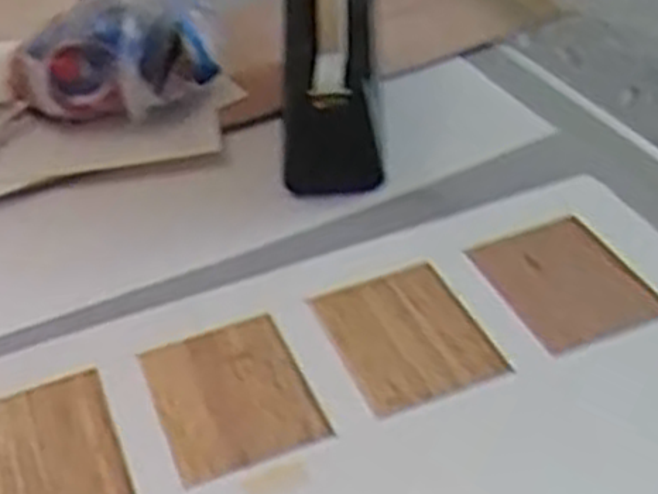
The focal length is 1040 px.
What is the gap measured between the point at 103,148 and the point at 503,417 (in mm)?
414

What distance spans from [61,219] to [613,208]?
403 mm

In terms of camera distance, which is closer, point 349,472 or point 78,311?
point 349,472

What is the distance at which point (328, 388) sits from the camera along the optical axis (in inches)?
24.12

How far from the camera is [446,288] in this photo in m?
0.682

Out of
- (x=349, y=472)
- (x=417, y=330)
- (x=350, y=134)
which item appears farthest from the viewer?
(x=350, y=134)

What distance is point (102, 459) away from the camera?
0.584 metres

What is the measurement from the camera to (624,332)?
0.630 m

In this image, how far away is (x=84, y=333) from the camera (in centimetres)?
66.4

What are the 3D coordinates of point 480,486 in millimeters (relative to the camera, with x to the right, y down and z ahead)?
(82, 129, 570)

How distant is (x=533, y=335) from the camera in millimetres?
636

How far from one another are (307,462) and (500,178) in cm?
31.1

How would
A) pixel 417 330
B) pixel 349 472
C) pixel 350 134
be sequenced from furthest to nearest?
pixel 350 134
pixel 417 330
pixel 349 472

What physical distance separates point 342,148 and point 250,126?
9.7 centimetres

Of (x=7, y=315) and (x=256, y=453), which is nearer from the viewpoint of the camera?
(x=256, y=453)

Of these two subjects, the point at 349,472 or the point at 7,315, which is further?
the point at 7,315

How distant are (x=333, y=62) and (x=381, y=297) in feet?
0.614

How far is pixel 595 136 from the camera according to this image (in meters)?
0.822

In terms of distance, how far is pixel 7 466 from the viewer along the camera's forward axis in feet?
1.920

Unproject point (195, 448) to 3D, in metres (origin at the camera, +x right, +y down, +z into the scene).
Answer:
(-0.074, 0.112, 0.581)

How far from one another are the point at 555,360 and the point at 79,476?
28.1 centimetres

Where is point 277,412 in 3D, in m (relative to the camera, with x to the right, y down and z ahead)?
(-0.030, 0.095, 0.599)

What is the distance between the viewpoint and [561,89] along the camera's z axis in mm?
869
